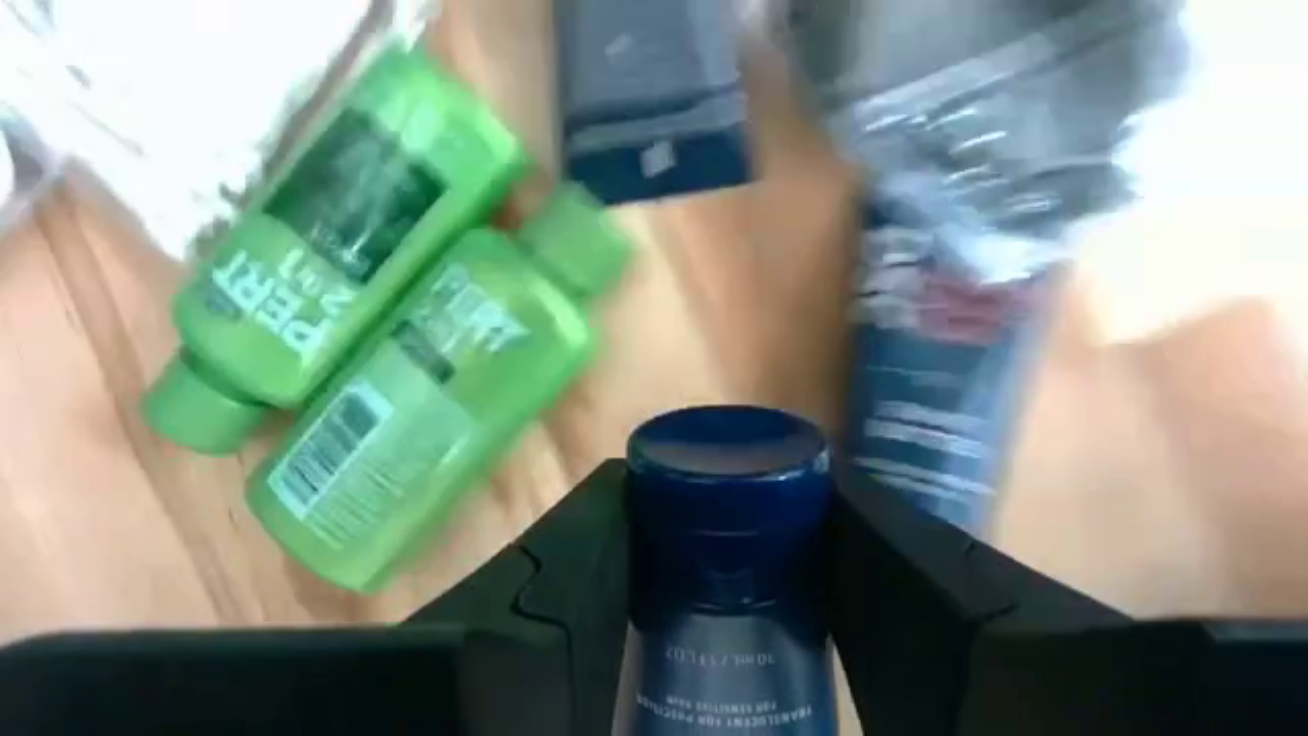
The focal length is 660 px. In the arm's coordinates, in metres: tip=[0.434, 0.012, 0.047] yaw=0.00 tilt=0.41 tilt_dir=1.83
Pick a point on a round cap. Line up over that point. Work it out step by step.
Round cap: pixel (726, 454)
Where the gripper would land: (730, 482)
Offset right in the picture ≈ 0.000 m
Offset up in the picture ≈ 0.006 m
Picture right, in the arm's axes = (cos(yaw), sin(yaw)) = (cos(0.00), sin(0.00)) = (1.000, 0.000)
Picture up, in the arm's axes = (-sin(yaw), cos(yaw)) = (0.000, 1.000)
Move = offset right * picture right + offset up * picture up = 0.000 * (1.000, 0.000) + 0.006 * (0.000, 1.000) = (0.000, 0.006) m
Target = tip + move = (0.434, 0.012) + (0.000, 0.006) = (0.434, 0.018) m
Distance to move = sqrt(0.000^2 + 0.006^2) = 0.006 m
Lined up already (within 0.02 m)? 0.006 < 0.02, so yes
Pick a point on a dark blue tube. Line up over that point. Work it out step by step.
Dark blue tube: pixel (726, 595)
Where the gripper would land: (730, 482)
Offset right in the picture ≈ 0.000 m
Offset up in the picture ≈ -0.012 m
Picture right, in the arm's axes = (cos(yaw), sin(yaw)) = (cos(0.00), sin(0.00)) = (1.000, 0.000)
Picture up, in the arm's axes = (-sin(yaw), cos(yaw)) = (0.000, 1.000)
Move = offset right * picture right + offset up * picture up = 0.000 * (1.000, 0.000) + (-0.012) * (0.000, 1.000) = (0.000, -0.012) m
Target = tip + move = (0.434, 0.012) + (0.000, -0.012) = (0.434, 0.000) m
Distance to move = sqrt(0.000^2 + (-0.012)^2) = 0.012 m
Lined up already (within 0.02 m)? 0.012 < 0.02, so yes
